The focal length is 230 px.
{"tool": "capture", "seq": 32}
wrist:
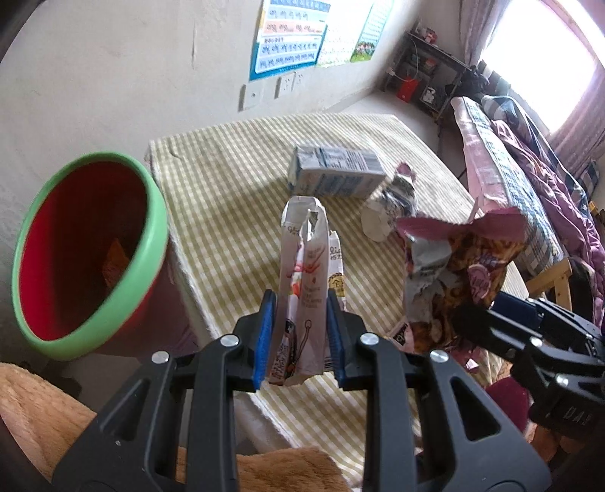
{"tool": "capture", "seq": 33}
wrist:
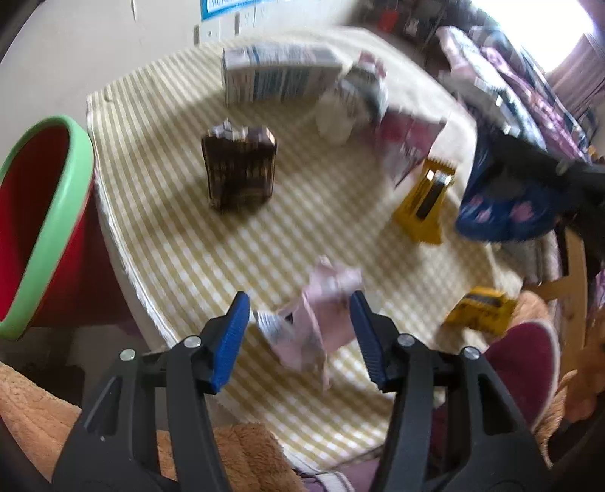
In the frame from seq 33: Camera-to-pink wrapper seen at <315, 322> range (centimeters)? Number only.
12.9

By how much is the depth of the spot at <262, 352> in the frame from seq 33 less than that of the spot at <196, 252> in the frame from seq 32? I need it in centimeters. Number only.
7.3

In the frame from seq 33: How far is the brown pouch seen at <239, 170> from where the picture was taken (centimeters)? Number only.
14.4

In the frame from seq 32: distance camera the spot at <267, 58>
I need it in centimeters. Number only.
52.3

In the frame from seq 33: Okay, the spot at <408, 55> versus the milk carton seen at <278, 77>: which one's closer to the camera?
milk carton seen at <278, 77>

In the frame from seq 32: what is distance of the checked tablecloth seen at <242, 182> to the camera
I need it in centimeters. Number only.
26.4

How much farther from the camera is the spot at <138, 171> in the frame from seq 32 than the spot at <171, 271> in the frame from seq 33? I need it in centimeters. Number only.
6.1

